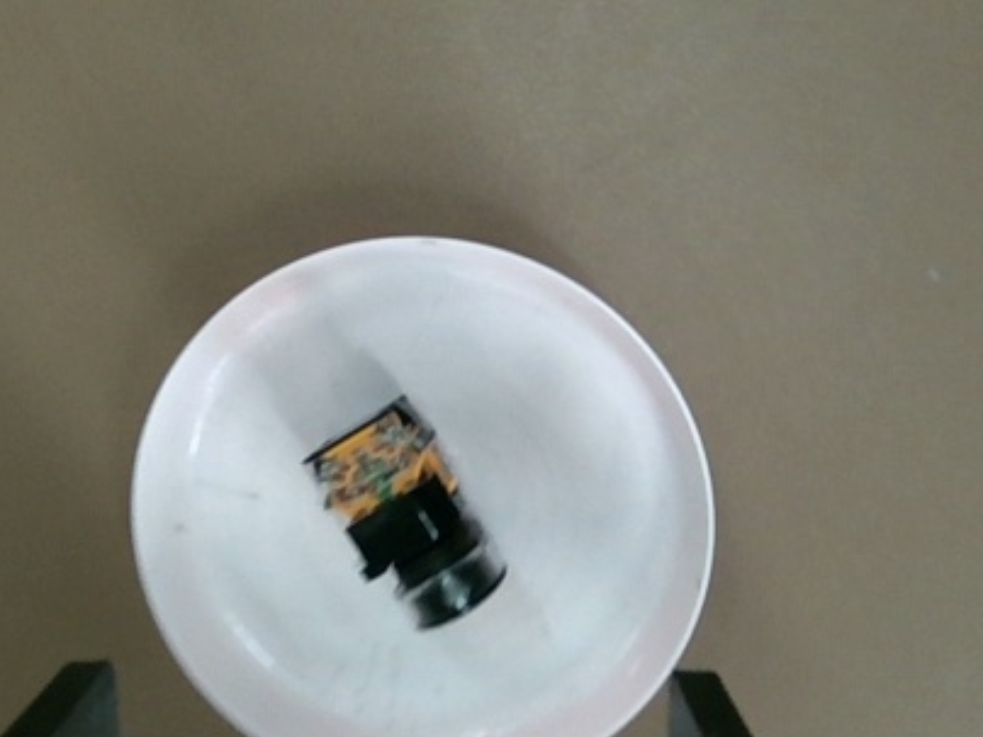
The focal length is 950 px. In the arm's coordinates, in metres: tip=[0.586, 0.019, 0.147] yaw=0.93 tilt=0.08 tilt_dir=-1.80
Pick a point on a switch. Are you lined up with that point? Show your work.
Switch: pixel (402, 516)
Going straight down, the gripper lands at: (452, 491)
Offset right in the picture ≈ -0.014 m
Offset up in the picture ≈ -0.007 m
Picture right, in the arm's axes = (cos(yaw), sin(yaw)) = (cos(0.93), sin(0.93)) = (0.598, 0.802)
Picture up, in the arm's axes = (-sin(yaw), cos(yaw)) = (-0.802, 0.598)
Move = offset right × picture right + offset up × picture up = -0.014 × (0.598, 0.802) + (-0.007) × (-0.802, 0.598) = (-0.003, -0.015) m
Target = tip + move = (0.586, 0.019) + (-0.003, -0.015) = (0.583, 0.004) m
Distance to move = √((-0.003)² + (-0.015)²) = 0.015 m
Lined up (within 0.02 m)? 0.015 < 0.02, so yes
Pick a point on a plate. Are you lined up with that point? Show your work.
Plate: pixel (263, 614)
Going straight down, the gripper lands at: (452, 491)
Offset right in the picture ≈ -0.064 m
Offset up in the picture ≈ -0.049 m
Picture right, in the arm's axes = (cos(yaw), sin(yaw)) = (cos(0.93), sin(0.93)) = (0.598, 0.802)
Picture up, in the arm's axes = (-sin(yaw), cos(yaw)) = (-0.802, 0.598)
Move = offset right × picture right + offset up × picture up = -0.064 × (0.598, 0.802) + (-0.049) × (-0.802, 0.598) = (0.001, -0.081) m
Target = tip + move = (0.586, 0.019) + (0.001, -0.081) = (0.587, -0.062) m
Distance to move = √(0.001² + (-0.081)²) = 0.081 m
Lined up (within 0.02 m)? 0.081 ≥ 0.02, so no
